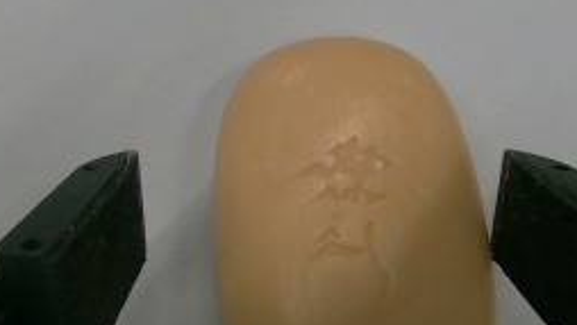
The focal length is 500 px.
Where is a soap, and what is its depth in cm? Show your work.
Position in the image: (353, 260)
Edge pixels: (214, 230), (484, 230)
Size in the image = 484 - 214 = 270 px
Actual size ~ 5.2 cm
Depth = focal length * actual size / size in the image = 500 * 5.2 / 270 = 9.6 cm
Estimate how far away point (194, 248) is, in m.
0.12
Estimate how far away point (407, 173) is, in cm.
9.7
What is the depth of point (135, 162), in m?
0.09
